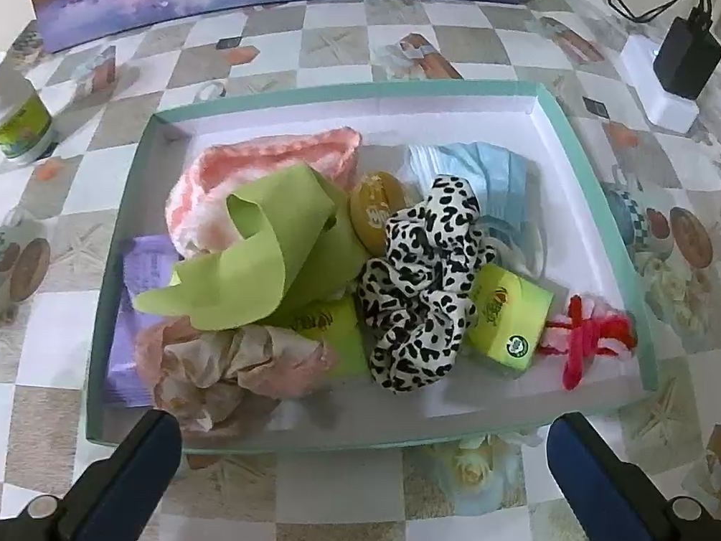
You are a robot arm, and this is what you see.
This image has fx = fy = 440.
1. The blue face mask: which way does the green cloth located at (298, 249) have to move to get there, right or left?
right
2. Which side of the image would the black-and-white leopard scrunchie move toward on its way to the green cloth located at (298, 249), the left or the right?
left
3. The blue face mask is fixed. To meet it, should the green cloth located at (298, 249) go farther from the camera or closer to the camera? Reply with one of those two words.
farther
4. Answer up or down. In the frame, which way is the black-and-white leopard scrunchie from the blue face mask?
down
